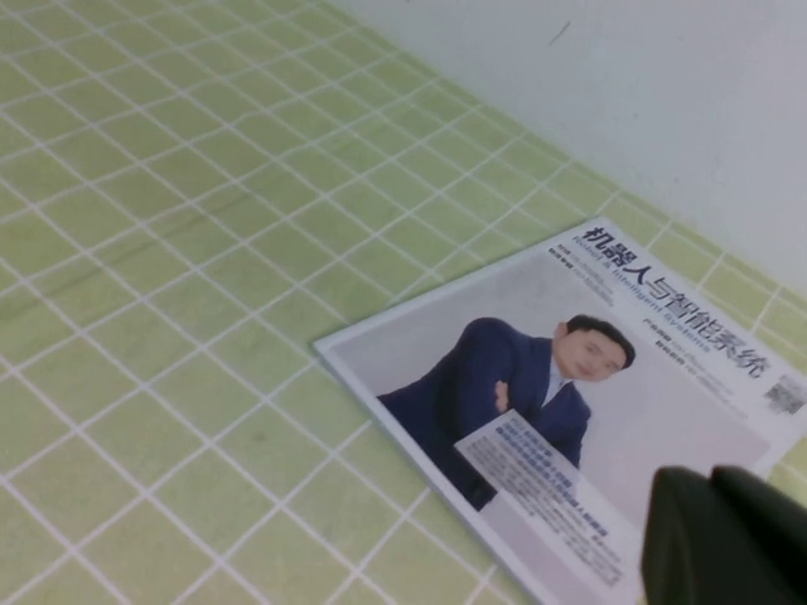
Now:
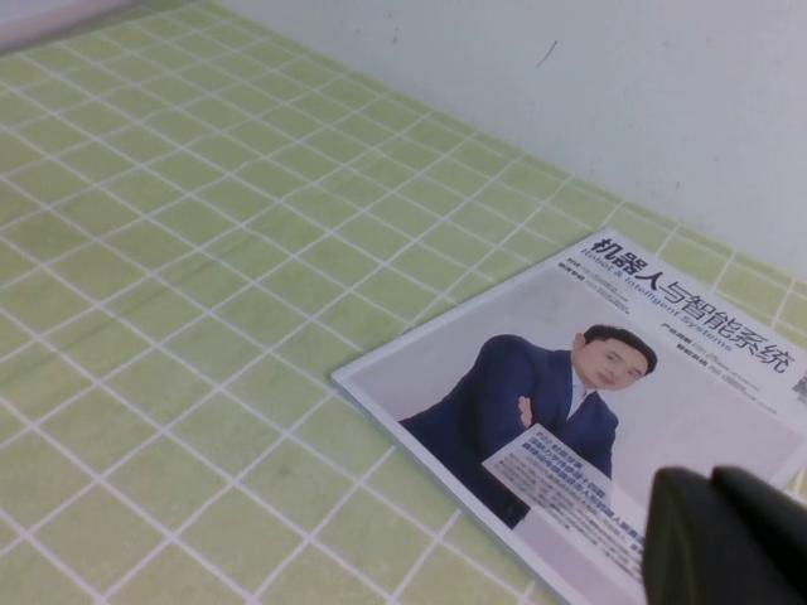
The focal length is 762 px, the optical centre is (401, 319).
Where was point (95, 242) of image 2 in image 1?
[86, 186]
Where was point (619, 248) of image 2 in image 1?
[611, 239]
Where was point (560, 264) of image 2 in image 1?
[551, 249]
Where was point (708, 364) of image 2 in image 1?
[684, 364]
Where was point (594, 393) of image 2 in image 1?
[570, 384]
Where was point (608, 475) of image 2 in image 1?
[576, 466]
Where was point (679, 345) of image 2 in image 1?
[658, 342]
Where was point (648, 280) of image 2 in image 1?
[636, 273]
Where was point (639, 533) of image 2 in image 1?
[602, 525]
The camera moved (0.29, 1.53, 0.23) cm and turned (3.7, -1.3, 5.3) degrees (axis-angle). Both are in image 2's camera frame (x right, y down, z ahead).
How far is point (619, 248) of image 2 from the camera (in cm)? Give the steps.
Match in image 1: (611, 239)
Lens distortion: small
Corrected for the turn = (611, 239) rotated by (-3.7, 1.3, -5.3) degrees = (622, 268)
Disparity in y = 268 - 248 = 20 px
Pixels from centre = 268 - 319 = -51 px
Depth = (focal length * move down - pixels from centre * move ahead) / disparity = (762 * 1.53 - (-51) * 0.23) / 20 = (1165.86 - (-11.73)) / 20 = 1177.59 / 20 = 58.9 cm
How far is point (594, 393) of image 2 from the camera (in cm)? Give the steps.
Match in image 1: (570, 384)
Lens distortion: small
Corrected for the turn = (570, 384) rotated by (-3.7, 1.3, -5.3) degrees = (597, 417)
Disparity in y = 417 - 393 = 24 px
Pixels from centre = 417 - 319 = 98 px
Depth = (focal length * move down - pixels from centre * move ahead) / disparity = (762 * 1.53 - 98 * 0.23) / 24 = (1165.86 - 22.54) / 24 = 1143.32 / 24 = 47.6 cm
